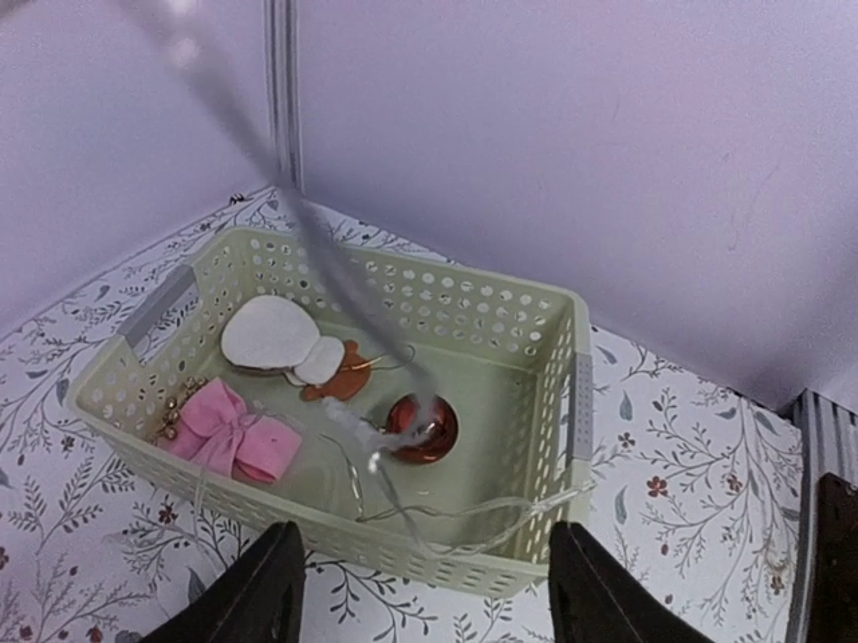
Suppose a robot drags the pink bow a little to the right. Relative to the image, is that away from the centre or toward the centre?
(A) toward the centre (B) away from the centre
(A) toward the centre
If I flick the pink bow sideways toward whichever left-or-right border of the image is closest, does it go right or left?
(A) left (B) right
(A) left
